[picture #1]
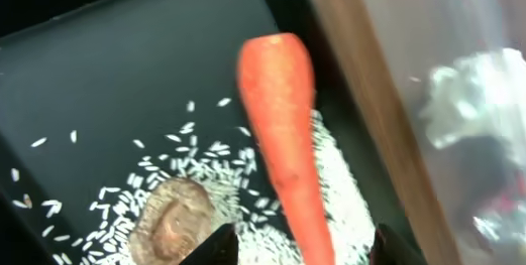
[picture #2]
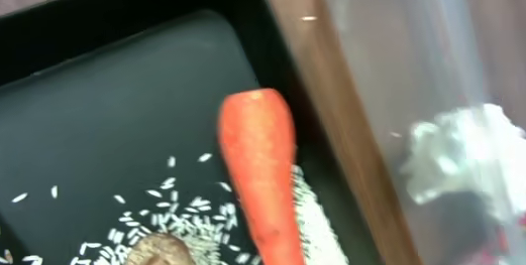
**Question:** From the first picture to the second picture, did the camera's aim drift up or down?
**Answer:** up

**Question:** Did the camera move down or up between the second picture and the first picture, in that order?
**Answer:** down

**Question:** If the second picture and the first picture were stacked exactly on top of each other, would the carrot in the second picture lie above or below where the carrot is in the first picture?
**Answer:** below

